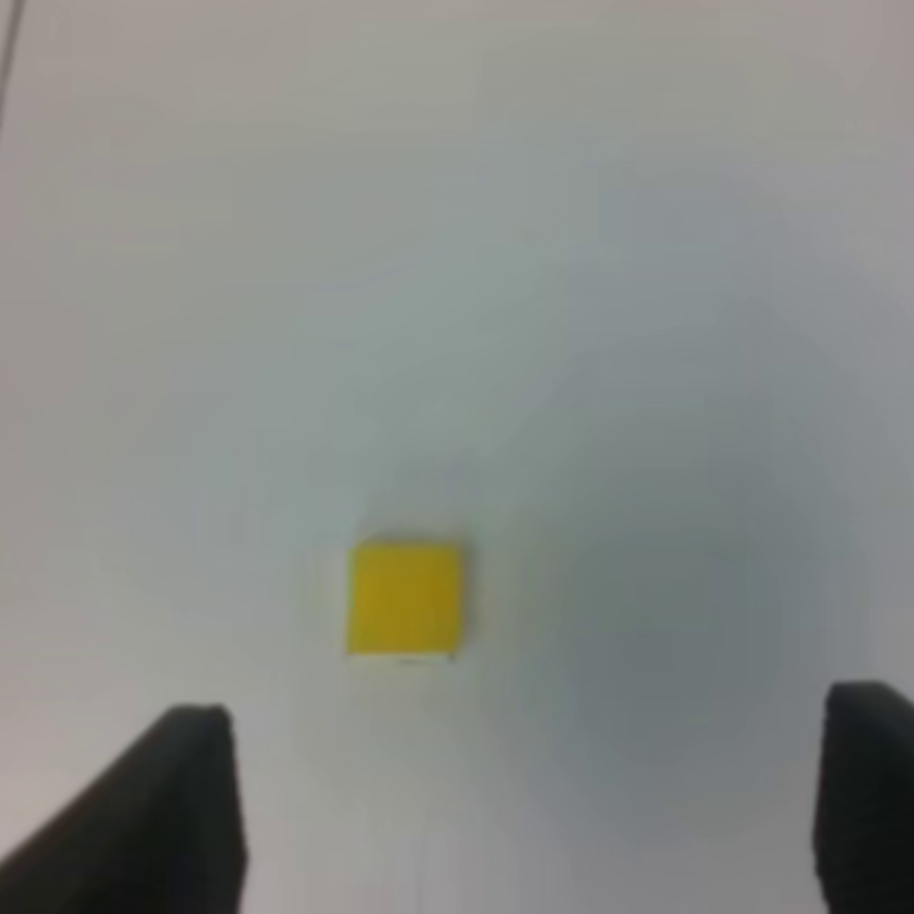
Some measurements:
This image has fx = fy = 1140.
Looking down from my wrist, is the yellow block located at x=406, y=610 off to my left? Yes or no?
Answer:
Yes.
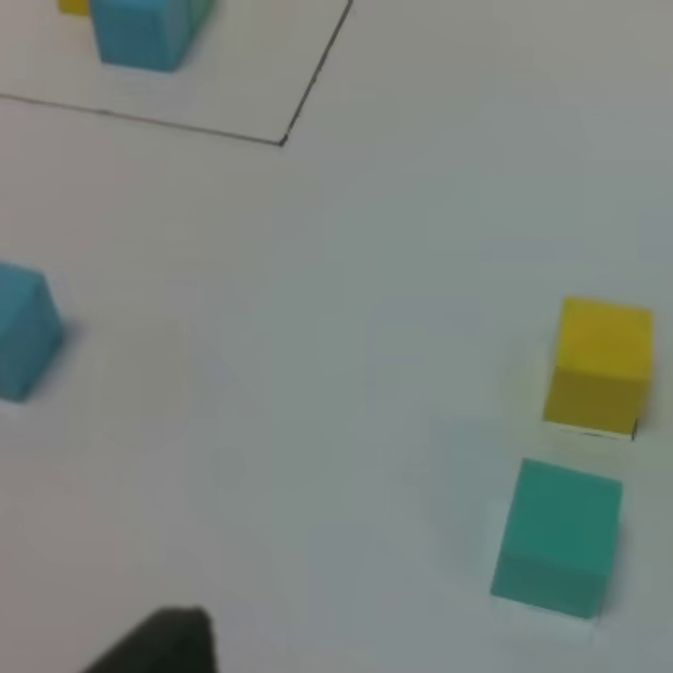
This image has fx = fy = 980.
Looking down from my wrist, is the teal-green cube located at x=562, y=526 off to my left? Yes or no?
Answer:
No.
